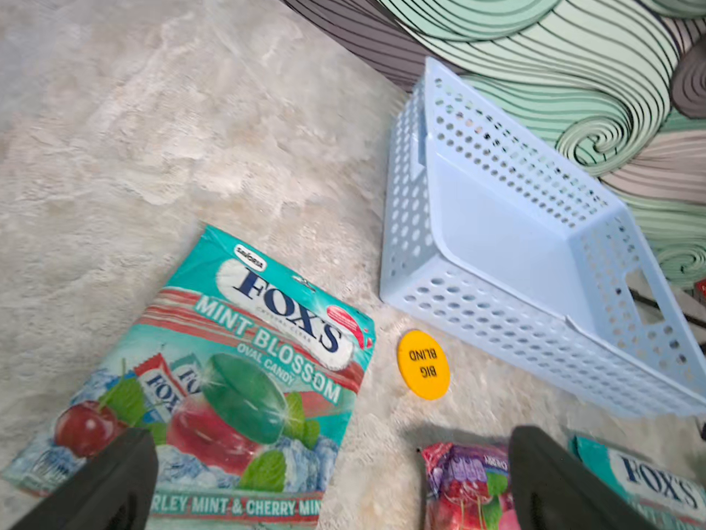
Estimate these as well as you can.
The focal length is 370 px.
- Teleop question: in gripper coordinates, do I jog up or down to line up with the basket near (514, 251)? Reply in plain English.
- In gripper coordinates, pointing straight at the basket near (514, 251) requires the gripper to move down.
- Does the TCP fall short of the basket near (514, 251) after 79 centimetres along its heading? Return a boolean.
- false
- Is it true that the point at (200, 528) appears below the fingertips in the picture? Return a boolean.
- True.
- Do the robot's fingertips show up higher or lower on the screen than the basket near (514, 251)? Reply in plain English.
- The robot's fingertips are lower in the photo.
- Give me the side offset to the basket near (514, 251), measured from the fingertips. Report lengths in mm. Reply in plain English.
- The off-center distance of the basket near (514, 251) from the gripper centerline is 222 millimetres right.
